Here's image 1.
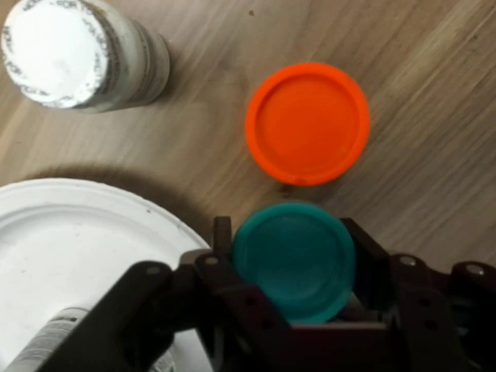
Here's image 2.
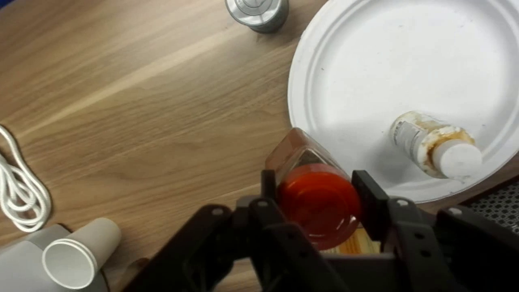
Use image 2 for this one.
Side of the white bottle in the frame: right.
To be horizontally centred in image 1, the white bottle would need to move right.
